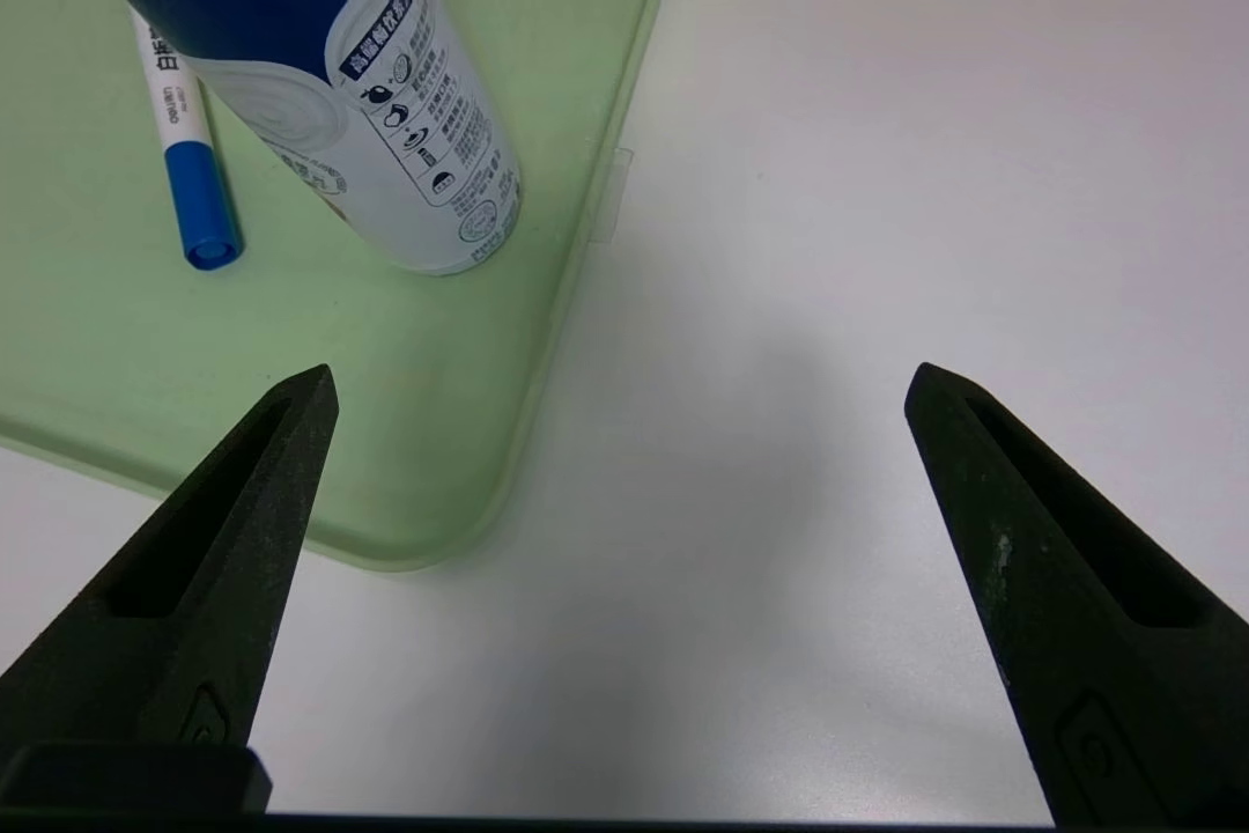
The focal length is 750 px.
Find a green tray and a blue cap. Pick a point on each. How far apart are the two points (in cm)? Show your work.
Green tray: at (16, 316), depth ≈ 25.4 cm
Blue cap: at (201, 200), depth ≈ 23.2 cm
Difference in the image plane ≈ 8.1 cm
Depth difference = 25.4 − 23.2 = 2.2 cm
Distance = √(difference in the image plane² + depth difference²) = √(8.1² + 2.2²) = 8.4 cm
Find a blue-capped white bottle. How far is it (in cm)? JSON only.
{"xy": [345, 73], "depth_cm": 13.5}
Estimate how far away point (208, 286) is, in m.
0.242
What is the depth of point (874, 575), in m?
0.190
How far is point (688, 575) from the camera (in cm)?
19.8
